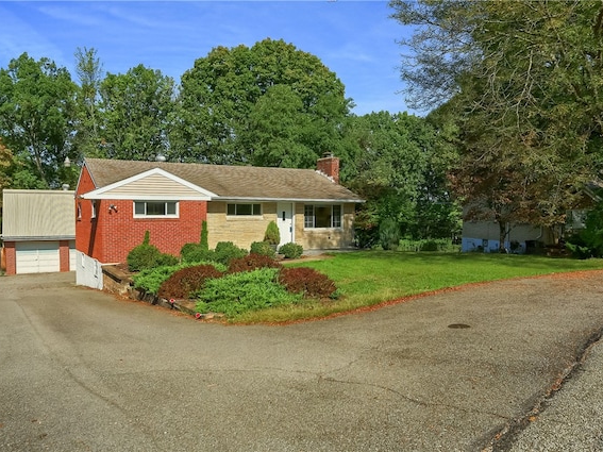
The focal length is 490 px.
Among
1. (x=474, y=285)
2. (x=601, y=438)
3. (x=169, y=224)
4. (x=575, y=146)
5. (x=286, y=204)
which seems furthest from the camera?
(x=286, y=204)

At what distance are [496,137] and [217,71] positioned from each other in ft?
125

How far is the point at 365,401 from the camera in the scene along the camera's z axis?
515cm

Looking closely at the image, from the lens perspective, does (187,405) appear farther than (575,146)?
No

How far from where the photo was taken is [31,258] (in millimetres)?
33820

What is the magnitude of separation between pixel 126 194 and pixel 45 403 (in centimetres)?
1595

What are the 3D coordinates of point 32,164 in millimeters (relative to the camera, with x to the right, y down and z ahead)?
(-25126, -5759, 45035)

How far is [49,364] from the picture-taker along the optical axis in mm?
7281

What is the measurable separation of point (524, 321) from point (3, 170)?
42953 millimetres

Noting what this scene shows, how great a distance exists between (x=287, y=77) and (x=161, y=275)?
126 feet

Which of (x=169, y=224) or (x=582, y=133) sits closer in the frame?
(x=582, y=133)

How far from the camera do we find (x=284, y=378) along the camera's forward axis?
6.05 m

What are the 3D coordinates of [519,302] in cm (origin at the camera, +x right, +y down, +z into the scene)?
(433, 152, 991)

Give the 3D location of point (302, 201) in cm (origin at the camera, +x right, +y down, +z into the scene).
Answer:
(4, -127, 2542)

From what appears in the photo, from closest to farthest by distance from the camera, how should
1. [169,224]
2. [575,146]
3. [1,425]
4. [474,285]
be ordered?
[1,425]
[474,285]
[575,146]
[169,224]

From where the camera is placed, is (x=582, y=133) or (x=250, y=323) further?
(x=582, y=133)

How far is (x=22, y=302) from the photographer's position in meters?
17.2

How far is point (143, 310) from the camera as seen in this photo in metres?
13.0

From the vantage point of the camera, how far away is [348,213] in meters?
27.7

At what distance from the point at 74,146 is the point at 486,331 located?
4737 cm

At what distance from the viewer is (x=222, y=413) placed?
5.00 meters

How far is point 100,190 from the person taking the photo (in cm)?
1976

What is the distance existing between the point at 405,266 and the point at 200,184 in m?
12.0
